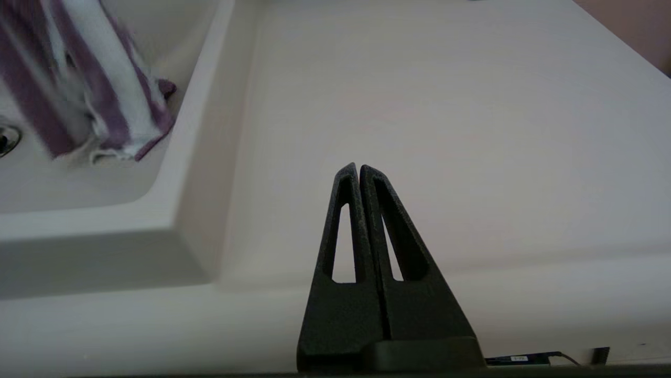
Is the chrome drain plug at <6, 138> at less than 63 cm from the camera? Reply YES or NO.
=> YES.
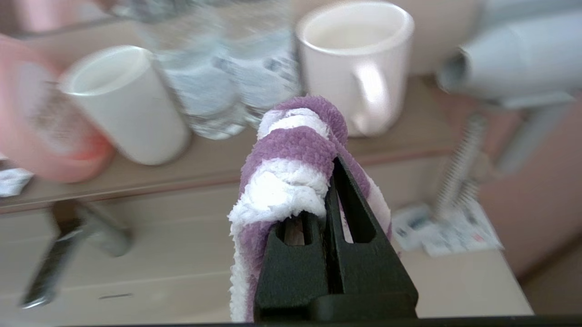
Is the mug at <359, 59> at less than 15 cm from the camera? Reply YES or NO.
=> NO.
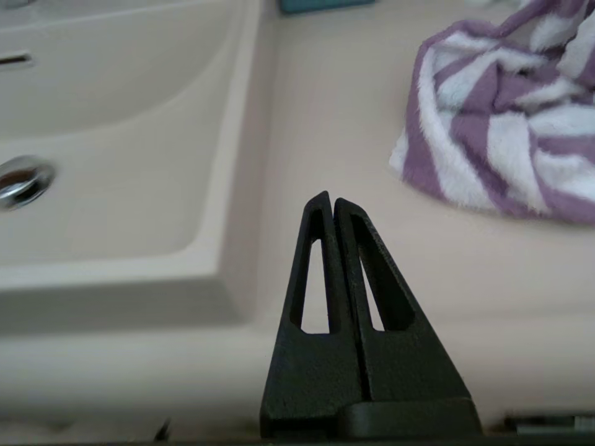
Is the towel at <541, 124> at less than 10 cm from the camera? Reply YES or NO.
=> NO.
